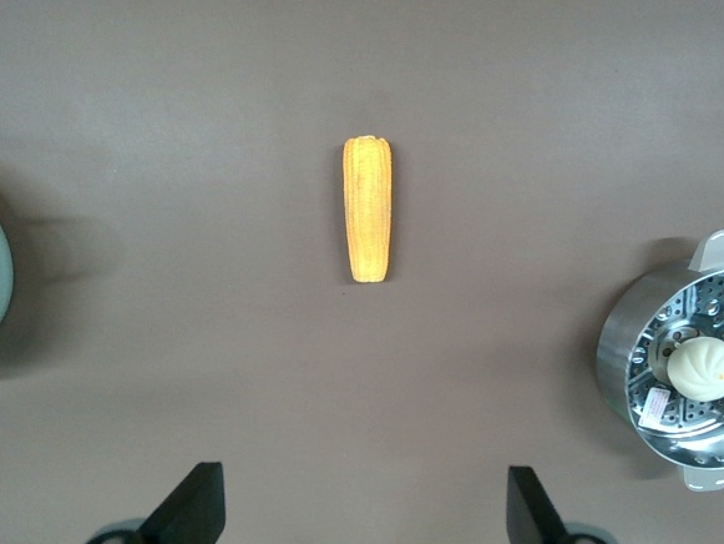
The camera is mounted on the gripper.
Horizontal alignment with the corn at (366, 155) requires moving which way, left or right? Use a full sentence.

With respect to the fingers, the corn at (366, 155) is located on the left.

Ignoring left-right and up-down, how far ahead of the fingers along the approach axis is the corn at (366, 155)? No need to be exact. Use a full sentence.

In the gripper's forward direction, the gap from the tips to the corn at (366, 155) measures 35 centimetres.

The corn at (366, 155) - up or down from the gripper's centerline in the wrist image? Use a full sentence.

As shown by the wrist cam, the gripper reaches the corn at (366, 155) in aim by moving up.

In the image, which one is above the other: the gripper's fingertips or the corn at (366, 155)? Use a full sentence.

The corn at (366, 155) appears above the gripper's fingertips in the image.

